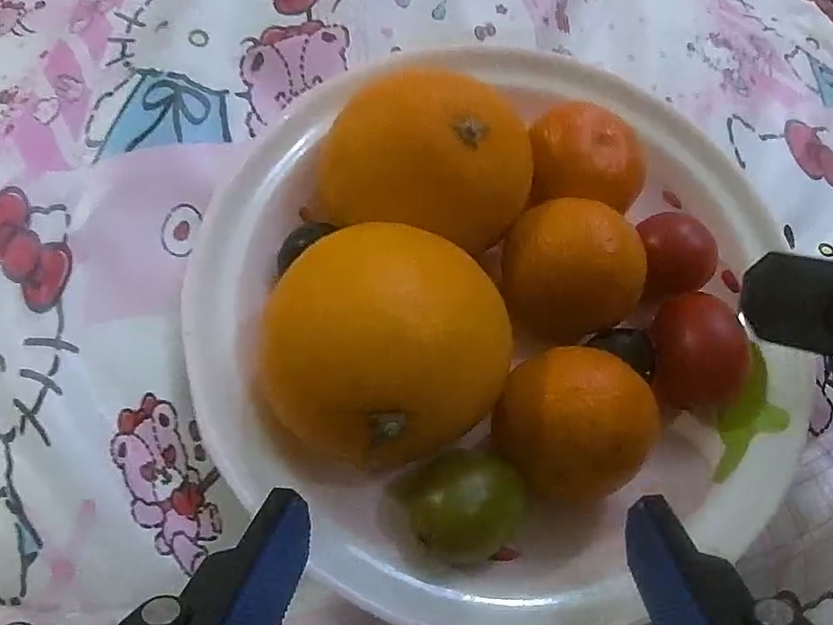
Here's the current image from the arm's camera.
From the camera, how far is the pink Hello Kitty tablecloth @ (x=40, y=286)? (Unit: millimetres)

136 millimetres

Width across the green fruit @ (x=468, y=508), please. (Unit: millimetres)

31 millimetres

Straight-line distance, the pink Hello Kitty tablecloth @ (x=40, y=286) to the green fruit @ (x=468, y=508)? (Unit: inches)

5.8 inches

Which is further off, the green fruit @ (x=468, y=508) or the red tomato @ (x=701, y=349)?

The red tomato

